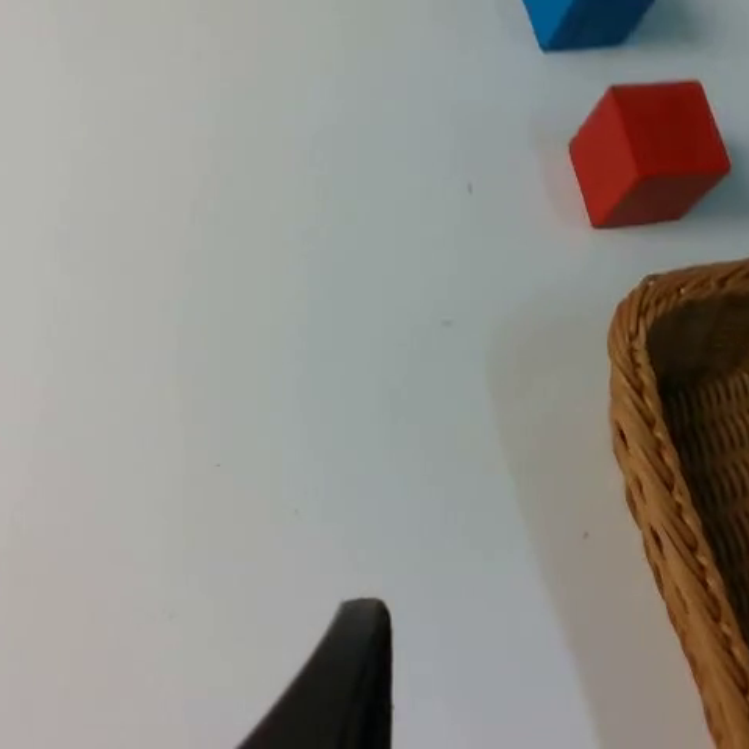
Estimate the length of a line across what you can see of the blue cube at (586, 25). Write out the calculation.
Real size ≈ 5.4 cm
Edge pixels: (532, 25), (635, 25)
Apparent size = 635 - 532 = 103 px
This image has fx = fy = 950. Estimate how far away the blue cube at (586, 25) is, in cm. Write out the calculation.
Depth = focal length · real size / apparent size = 950 · 5.4 / 103 = 49.8 cm
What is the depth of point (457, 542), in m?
0.402
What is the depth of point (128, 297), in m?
0.402
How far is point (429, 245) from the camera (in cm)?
44.9
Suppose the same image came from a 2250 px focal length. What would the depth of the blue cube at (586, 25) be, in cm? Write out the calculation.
Depth = focal length · real size / apparent size = 2250 · 5.4 / 103 = 118.0 cm
